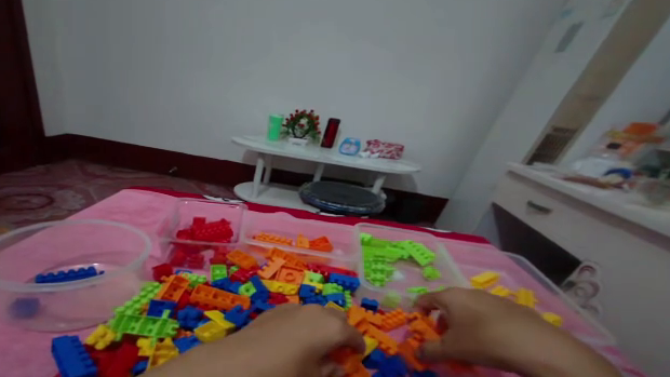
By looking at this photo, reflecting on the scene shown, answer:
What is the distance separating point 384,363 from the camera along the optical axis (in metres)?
0.32

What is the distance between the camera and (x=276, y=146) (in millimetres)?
1887

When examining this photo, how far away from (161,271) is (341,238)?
32.5 cm

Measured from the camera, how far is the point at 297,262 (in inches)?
17.38

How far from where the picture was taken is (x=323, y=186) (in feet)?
4.33

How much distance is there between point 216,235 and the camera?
49.1cm

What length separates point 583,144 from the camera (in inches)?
57.23

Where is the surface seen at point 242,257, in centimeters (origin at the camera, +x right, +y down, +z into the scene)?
(-12.1, 11.9, 41.2)

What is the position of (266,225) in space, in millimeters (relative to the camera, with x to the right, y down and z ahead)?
(-132, 94, 616)

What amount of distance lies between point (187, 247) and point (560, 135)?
1500 millimetres

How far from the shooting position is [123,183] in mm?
2033

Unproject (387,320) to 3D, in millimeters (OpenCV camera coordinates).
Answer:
(62, 209, 390)

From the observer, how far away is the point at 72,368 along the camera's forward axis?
212 millimetres

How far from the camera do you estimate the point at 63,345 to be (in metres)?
0.23
